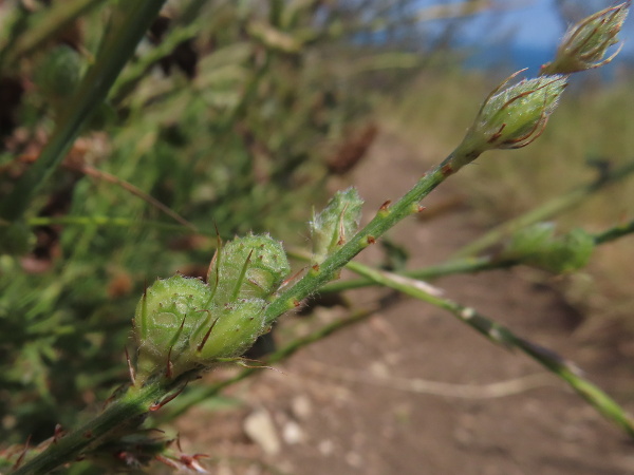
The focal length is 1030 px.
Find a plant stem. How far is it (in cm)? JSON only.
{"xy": [365, 236], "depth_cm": 5.5}
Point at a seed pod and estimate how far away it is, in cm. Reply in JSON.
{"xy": [169, 324], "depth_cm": 5.3}
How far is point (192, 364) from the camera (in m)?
0.05
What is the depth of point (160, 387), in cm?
5.4
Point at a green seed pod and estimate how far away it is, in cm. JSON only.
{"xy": [511, 115], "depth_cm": 5.8}
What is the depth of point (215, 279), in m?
0.06
